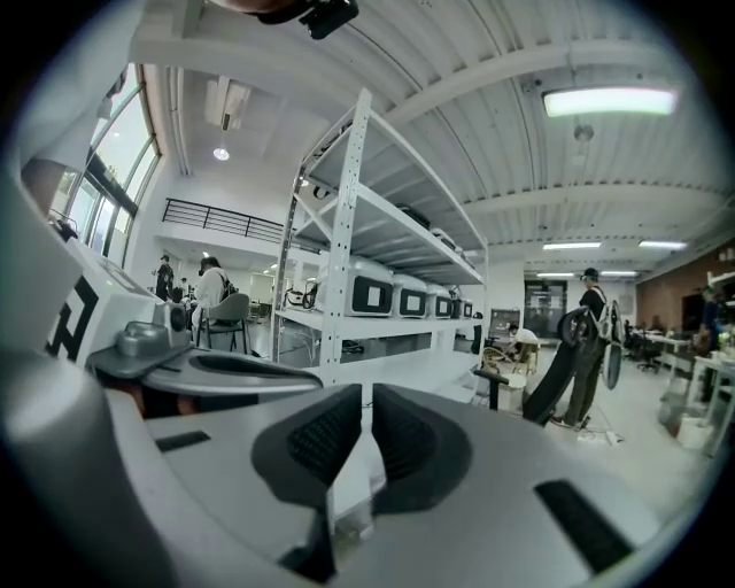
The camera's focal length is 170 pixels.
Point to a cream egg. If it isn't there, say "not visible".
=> not visible
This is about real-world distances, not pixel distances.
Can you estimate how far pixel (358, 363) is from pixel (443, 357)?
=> Approx. 0.96 meters
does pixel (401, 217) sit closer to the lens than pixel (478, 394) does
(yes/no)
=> Yes
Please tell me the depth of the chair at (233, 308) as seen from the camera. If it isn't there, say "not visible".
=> Approx. 1.42 meters
